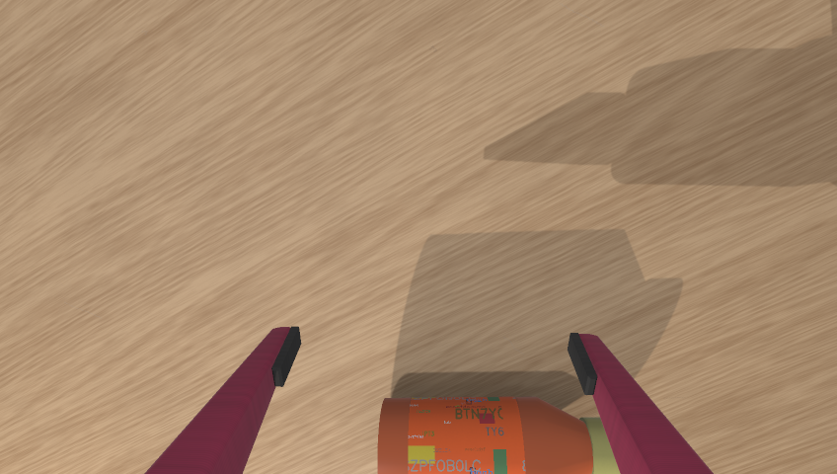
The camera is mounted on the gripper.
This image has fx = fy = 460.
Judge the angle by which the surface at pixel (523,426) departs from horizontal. 64°.
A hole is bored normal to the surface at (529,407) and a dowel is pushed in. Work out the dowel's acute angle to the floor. 0°.
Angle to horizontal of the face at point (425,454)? 34°.
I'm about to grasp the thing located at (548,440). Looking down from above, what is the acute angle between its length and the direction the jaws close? 3°.
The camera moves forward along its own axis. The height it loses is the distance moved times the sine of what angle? 73°.
